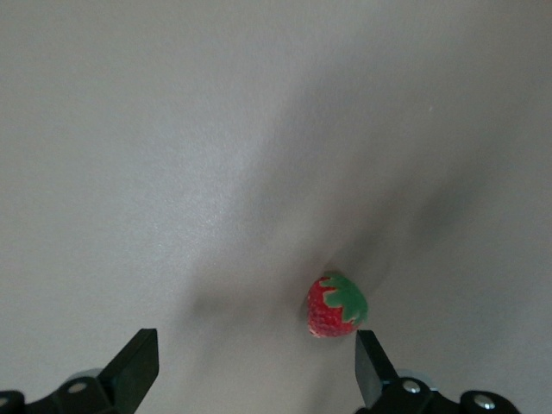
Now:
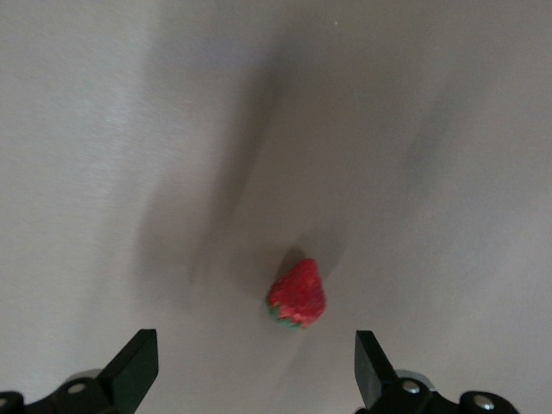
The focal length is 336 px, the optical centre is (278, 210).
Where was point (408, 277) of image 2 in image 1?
[495, 369]
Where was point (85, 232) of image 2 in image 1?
[188, 257]
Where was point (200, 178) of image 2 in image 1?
[297, 225]
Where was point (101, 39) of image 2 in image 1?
[244, 104]
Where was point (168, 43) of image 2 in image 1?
[294, 112]
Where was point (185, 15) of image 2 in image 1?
[311, 93]
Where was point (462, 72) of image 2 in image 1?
out of view
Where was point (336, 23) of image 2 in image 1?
[435, 110]
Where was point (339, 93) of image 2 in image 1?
[433, 167]
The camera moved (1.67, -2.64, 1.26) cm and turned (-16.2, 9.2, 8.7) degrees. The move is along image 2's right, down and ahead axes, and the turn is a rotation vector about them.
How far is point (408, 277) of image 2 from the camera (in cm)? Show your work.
Match in image 1: (495, 369)
Lens distortion: small
Without the rotation = (495, 369) rotated by (16.2, -9.2, -8.7) degrees = (425, 231)
Disparity in y = 231 − 277 = -46 px
Pixels from centre = 231 − 210 = 21 px
Depth = (focal length × move down − pixels from centre × move ahead) ÷ disparity = (336 × (-2.64) − 21 × 1.26) ÷ (-46) = (-887.04 − 26.46) ÷ (-46) = -913.5 ÷ (-46) = 19.9 cm
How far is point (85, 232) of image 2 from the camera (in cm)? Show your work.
Match in image 1: (188, 257)
Lens distortion: small
Without the rotation = (188, 257) rotated by (16.2, -9.2, -8.7) degrees = (129, 180)
Disparity in y = 180 − 232 = -52 px
Pixels from centre = 180 − 210 = -30 px
Depth = (focal length × move down − pixels from centre × move ahead) ÷ disparity = (336 × (-2.64) − (-30) × 1.26) ÷ (-52) = (-887.04 − (-37.8)) ÷ (-52) = -849.24 ÷ (-52) = 16.3 cm
